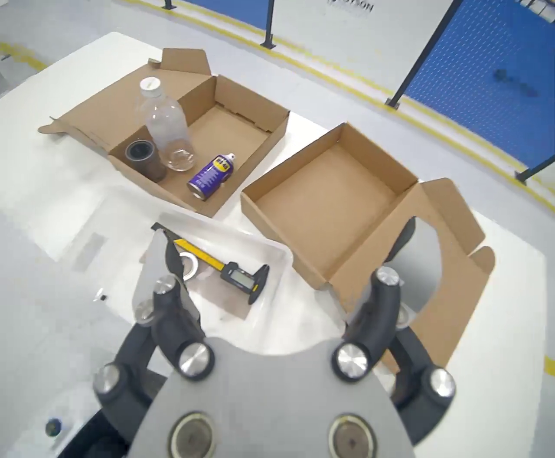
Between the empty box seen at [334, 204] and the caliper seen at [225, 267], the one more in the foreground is the caliper.
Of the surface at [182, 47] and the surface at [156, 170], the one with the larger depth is the surface at [182, 47].
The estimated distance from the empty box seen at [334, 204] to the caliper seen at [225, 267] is 0.26 m.
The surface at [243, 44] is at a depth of 2.16 m.
